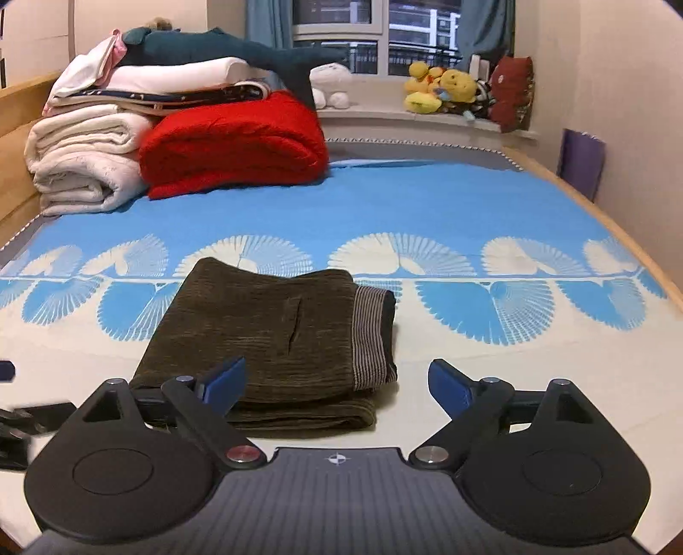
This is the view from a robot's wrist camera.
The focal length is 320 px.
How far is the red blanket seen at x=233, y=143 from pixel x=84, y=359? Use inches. My estimate is 24.5 inches.
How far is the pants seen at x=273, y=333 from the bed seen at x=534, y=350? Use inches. My estimate is 14.1 inches.
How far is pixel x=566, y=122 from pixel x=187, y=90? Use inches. My estimate is 58.6 inches.
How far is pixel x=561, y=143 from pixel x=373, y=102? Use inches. My estimate is 34.1 inches.
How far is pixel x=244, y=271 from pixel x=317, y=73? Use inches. My estimate is 43.1 inches.
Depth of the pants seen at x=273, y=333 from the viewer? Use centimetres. The depth is 35.7 centimetres.
